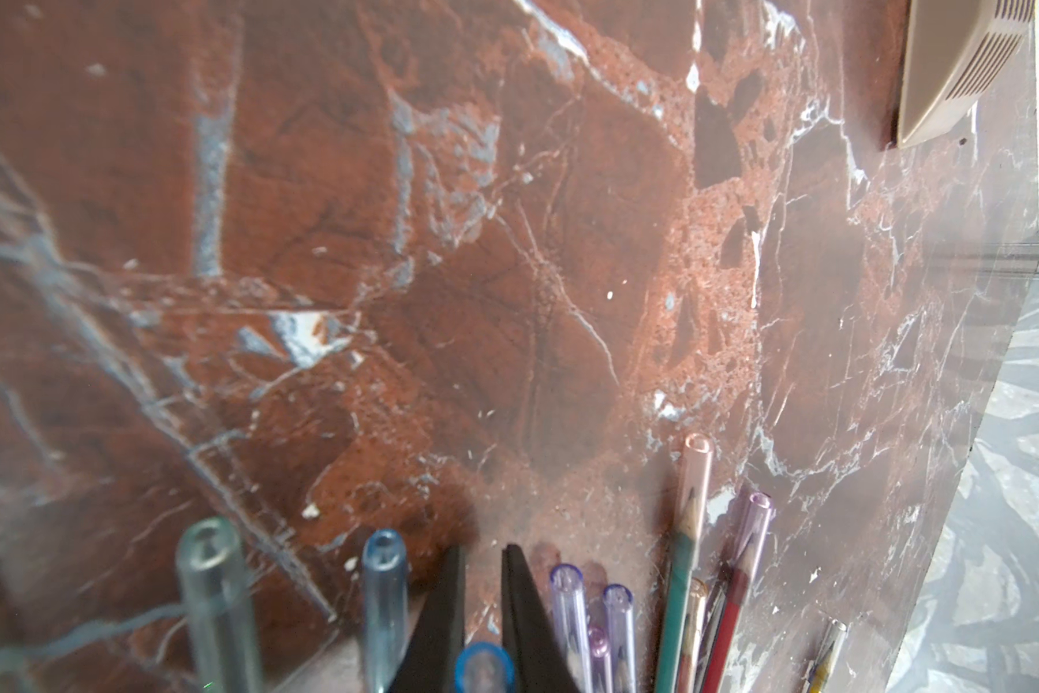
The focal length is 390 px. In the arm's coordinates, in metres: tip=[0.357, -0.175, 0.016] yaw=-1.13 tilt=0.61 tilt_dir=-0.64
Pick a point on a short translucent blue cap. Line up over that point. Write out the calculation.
Short translucent blue cap: pixel (485, 667)
Where the gripper would land: (472, 553)
Error right in the image ≈ -0.013 m (as if seen from straight overhead; perspective puts the point's pixel right of the landing spot)
Error up in the image ≈ 0.002 m
Image right, in the arm's axes = (cos(yaw), sin(yaw)) = (cos(-1.13), sin(-1.13)) = (0.427, -0.904)
Image up, in the arm's axes = (-sin(yaw), cos(yaw)) = (0.904, 0.427)
Move = error right × image right + error up × image up = -0.013 × (0.427, -0.904) + 0.002 × (0.904, 0.427) = (-0.004, 0.013) m
Goal = tip + move = (0.357, -0.175) + (-0.004, 0.013) = (0.353, -0.162) m
Length of the move = √((-0.004)² + 0.013²) = 0.014 m
Lined up to begin with (within 0.02 m)? 0.014 < 0.02, so yes
